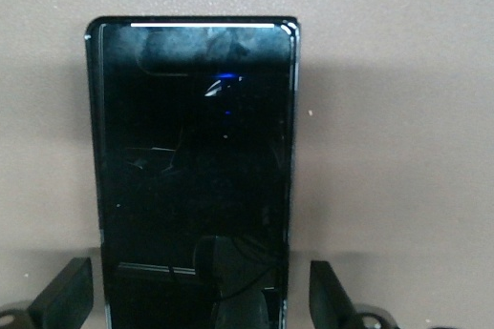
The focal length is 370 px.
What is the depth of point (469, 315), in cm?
15.8
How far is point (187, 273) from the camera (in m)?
0.143
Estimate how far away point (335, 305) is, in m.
0.114
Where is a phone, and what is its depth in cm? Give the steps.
Position in the image: (193, 94)
Opposite edges: (96, 189), (289, 189)
Size in pixels = 289 − 96 = 193 px
Real size ≈ 7.2 cm
Distance from the camera = focal length × real size / size in pixels = 370 × 7.2 / 193 = 13.8 cm
